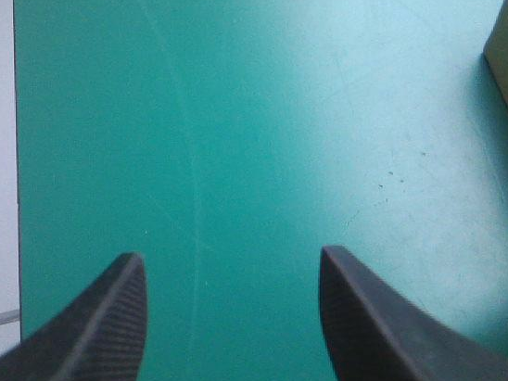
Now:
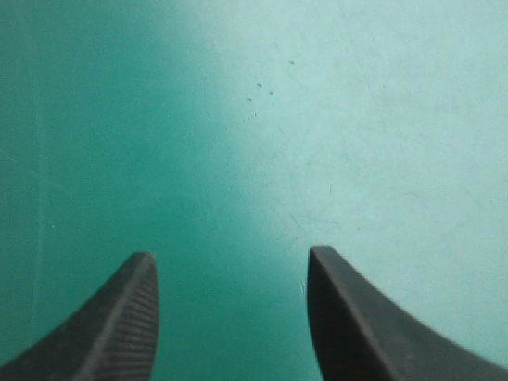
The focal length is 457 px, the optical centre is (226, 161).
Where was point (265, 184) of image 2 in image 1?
[393, 267]
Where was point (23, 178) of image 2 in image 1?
[183, 239]
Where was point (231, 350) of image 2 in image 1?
out of view
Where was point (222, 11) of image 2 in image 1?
[357, 103]
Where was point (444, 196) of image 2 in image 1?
out of view
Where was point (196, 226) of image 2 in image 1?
hidden
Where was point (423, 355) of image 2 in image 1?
on the gripper
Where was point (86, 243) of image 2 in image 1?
[233, 301]
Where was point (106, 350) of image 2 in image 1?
on the gripper
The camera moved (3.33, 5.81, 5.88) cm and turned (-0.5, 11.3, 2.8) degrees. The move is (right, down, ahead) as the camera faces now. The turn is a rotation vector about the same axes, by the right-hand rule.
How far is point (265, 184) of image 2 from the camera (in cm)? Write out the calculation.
Match in image 1: (393, 267)
Lens distortion: small
Corrected for the turn = (393, 267) rotated by (0.5, -11.3, -2.8) degrees = (301, 252)
Parallax in y = 252 - 184 = 68 px
Pixels from centre = 252 - 161 = 91 px
Depth = (focal length * move down - pixels from centre * move ahead) / parallax = (457 * 5.81 - 91 * 5.88) / 68 = (2655.17 - 535.08) / 68 = 2120.09 / 68 = 31.2 cm
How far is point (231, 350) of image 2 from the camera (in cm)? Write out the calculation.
Match in image 1: out of view, so can't triangulate
Estimated depth: about 29.5 cm
